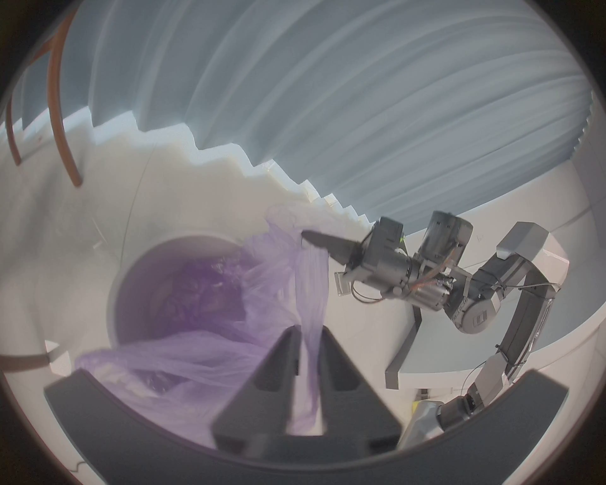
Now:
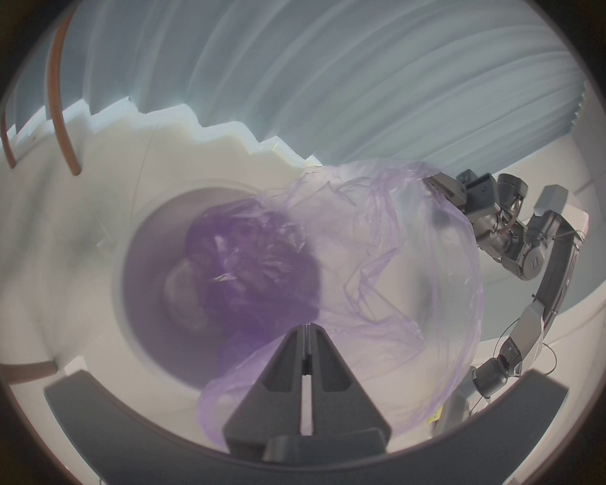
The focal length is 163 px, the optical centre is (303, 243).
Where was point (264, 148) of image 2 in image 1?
[259, 170]
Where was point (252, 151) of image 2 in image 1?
[247, 173]
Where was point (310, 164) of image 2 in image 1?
[304, 190]
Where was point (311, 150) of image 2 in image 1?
[305, 176]
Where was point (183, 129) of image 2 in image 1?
[181, 149]
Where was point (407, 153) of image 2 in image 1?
[401, 182]
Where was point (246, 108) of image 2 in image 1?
[243, 132]
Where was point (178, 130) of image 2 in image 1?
[177, 149]
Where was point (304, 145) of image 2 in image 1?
[298, 170]
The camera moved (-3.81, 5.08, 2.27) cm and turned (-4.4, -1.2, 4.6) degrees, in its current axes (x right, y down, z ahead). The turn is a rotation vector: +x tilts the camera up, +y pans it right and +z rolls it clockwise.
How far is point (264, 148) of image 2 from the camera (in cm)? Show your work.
Match in image 1: (259, 170)
Lens distortion: too large to triangulate
Depth by eye ≈ 58.8 cm
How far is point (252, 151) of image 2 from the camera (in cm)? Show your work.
Match in image 1: (247, 173)
Lens distortion: too large to triangulate
Depth by eye ≈ 54.0 cm
